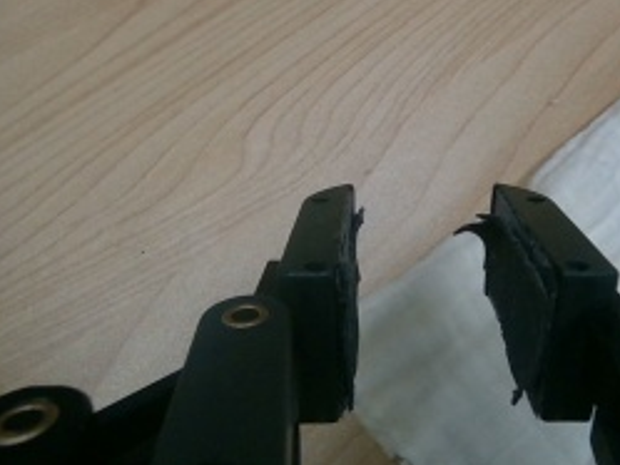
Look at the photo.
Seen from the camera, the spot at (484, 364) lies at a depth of 5 inches.
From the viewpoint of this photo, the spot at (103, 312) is 6 inches away.
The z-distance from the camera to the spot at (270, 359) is 3 inches.
